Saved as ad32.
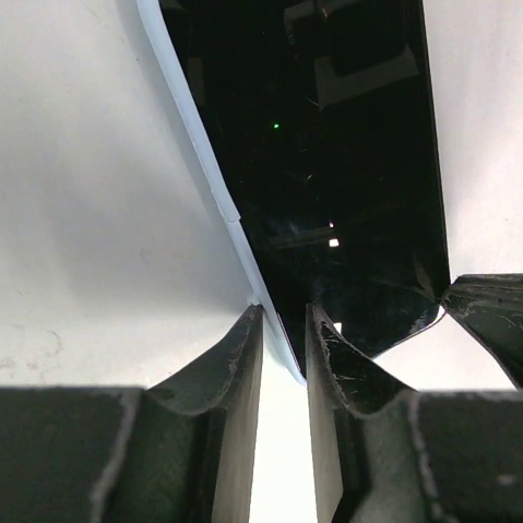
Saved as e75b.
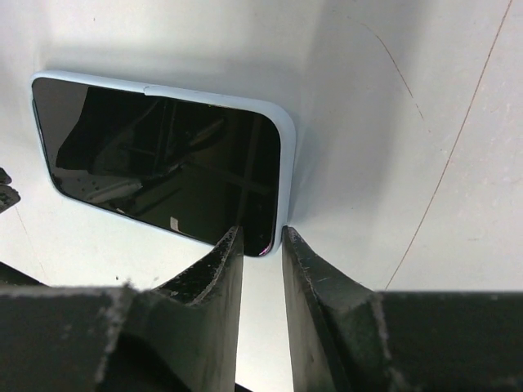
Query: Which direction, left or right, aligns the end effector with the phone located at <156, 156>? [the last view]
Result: Left.
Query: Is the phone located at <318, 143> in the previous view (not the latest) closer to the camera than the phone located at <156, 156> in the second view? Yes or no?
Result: Yes.
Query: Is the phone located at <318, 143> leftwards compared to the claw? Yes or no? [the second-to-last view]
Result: No.
